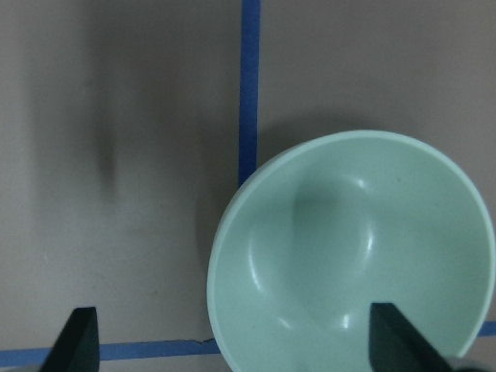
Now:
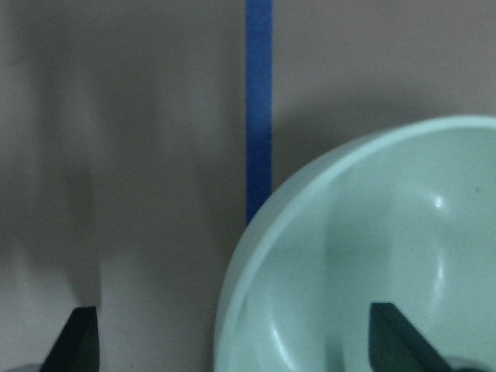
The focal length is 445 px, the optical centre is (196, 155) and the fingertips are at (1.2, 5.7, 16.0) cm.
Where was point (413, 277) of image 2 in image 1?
[351, 238]
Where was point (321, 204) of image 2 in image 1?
[286, 179]
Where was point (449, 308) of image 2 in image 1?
[377, 262]
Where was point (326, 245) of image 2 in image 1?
[291, 210]
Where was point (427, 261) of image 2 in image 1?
[362, 228]
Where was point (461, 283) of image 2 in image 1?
[386, 245]
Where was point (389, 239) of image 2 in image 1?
[335, 210]
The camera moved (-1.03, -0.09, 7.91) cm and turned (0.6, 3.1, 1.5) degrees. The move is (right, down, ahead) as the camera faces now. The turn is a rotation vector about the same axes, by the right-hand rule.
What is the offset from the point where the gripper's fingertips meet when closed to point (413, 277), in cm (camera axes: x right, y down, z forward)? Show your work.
Same point in image 1: (351, 238)
Lens distortion: small
Without the rotation = (351, 238) rotated by (-0.6, -3.1, -1.5) degrees = (327, 238)
Shift in x = 327 - 413 = -86 px
Pixels from centre = 327 - 196 = 131 px
Depth = (focal length * move right - pixels from centre * move ahead) / shift = (445 * (-1.03) - 131 * 7.91) / (-86) = (-458.35 - 1036.21) / (-86) = -1494.56 / (-86) = 17.4 cm
Right of the camera = (x - centre x) * depth / focal length = (413 - 196) * 17.4 / 445 = 8.5 cm
Down from the camera = (y - centre y) * depth / focal length = (277 - 155) * 17.4 / 445 = 4.8 cm
From the fingertips = (right, down, depth) - fingertips = (8.5, 4.8, 17.4) - (1.2, 5.7, 16.0) = (7.3, -0.9, 1.4) cm
Between the fingers? no
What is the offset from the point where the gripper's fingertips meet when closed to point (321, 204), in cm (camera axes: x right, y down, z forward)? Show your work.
Same point in image 1: (286, 179)
Lens distortion: small
Without the rotation = (286, 179) rotated by (-0.6, -3.1, -1.5) degrees = (262, 181)
Shift in x = 262 - 321 = -59 px
Pixels from centre = 262 - 196 = 66 px
Depth = (focal length * move right - pixels from centre * move ahead) / shift = (445 * (-1.03) - 66 * 7.91) / (-59) = (-458.35 - 522.06) / (-59) = -980.41 / (-59) = 16.6 cm
Right of the camera = (x - centre x) * depth / focal length = (321 - 196) * 16.6 / 445 = 4.7 cm
Down from the camera = (y - centre y) * depth / focal length = (204 - 155) * 16.6 / 445 = 1.8 cm
From the fingertips = (right, down, depth) - fingertips = (4.7, 1.8, 16.6) - (1.2, 5.7, 16.0) = (3.5, -3.9, 0.6) cm
Between the fingers? no
